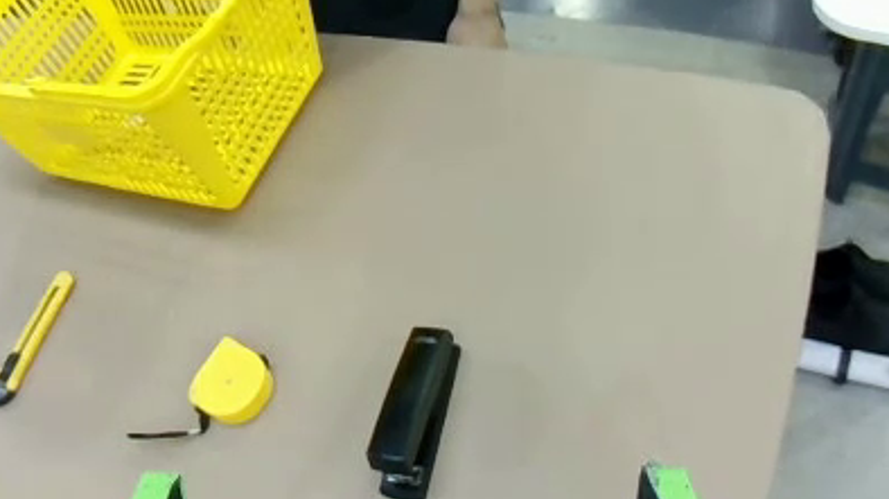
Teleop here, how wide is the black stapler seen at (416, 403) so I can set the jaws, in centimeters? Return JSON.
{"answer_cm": 3.9}

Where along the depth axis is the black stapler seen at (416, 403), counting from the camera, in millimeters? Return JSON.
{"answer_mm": 534}

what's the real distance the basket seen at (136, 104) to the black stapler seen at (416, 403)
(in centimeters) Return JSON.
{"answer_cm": 28.9}

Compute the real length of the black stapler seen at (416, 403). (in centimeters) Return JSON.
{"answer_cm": 12.1}

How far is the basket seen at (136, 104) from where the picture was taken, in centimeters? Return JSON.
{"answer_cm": 56.7}

